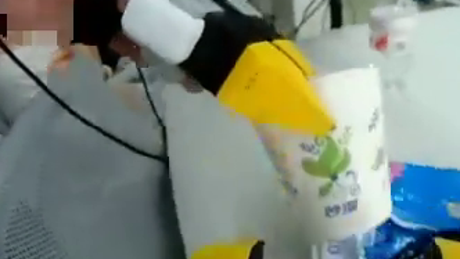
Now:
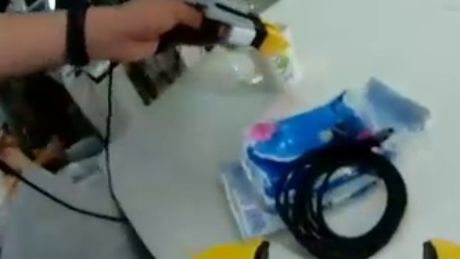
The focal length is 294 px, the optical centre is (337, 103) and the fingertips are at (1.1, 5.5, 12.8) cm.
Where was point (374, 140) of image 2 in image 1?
out of view
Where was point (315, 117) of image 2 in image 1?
[444, 180]
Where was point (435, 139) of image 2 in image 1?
out of view
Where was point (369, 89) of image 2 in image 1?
out of view
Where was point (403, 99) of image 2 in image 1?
out of view
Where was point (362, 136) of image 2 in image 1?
out of view
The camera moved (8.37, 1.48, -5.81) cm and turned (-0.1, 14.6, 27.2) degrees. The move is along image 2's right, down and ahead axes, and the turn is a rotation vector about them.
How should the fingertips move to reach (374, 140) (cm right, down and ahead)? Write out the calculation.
Same point in image 1: out of view, so can't triangulate
Estimated depth ≈ 25.6 cm
Right of the camera = (x - centre x) · depth / focal length = (374 - 337) · 25.6 / 294 = 3.2 cm
Down from the camera = (y - centre y) · depth / focal length = (140 - 103) · 25.6 / 294 = 3.2 cm
Offset = (right, down, depth) - fingertips = (3.2, 3.2, 25.6) - (1.1, 5.5, 12.8) = (2.1, -2.3, 12.8) cm
Between the fingers? no
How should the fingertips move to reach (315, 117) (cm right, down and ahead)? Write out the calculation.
Same point in image 1: (444, 180)
Lens distortion: too large to triangulate
Estimated depth ≈ 32.5 cm
Right of the camera = (x - centre x) · depth / focal length = (315 - 337) · 32.5 / 294 = -2.4 cm
Down from the camera = (y - centre y) · depth / focal length = (117 - 103) · 32.5 / 294 = 1.5 cm
Offset = (right, down, depth) - fingertips = (-2.4, 1.5, 32.5) - (1.1, 5.5, 12.8) = (-3.5, -4.0, 19.7) cm
Between the fingers? no
